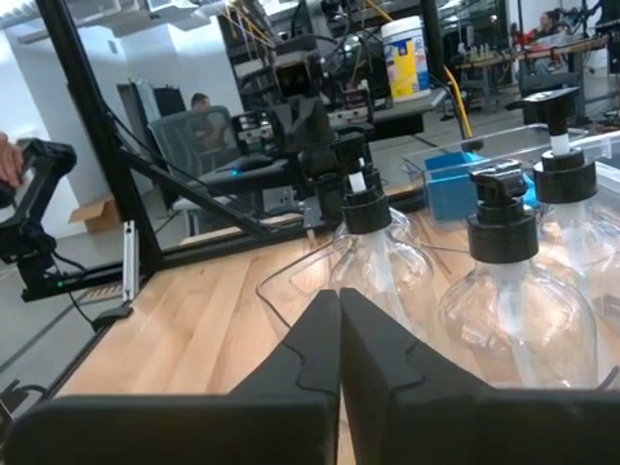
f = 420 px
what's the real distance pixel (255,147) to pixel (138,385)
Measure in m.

0.334

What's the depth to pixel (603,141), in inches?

14.3

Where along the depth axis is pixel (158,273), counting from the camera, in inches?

30.9

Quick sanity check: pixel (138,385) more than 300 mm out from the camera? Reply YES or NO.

YES.

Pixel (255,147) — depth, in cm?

58.4

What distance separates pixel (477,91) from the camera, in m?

6.083

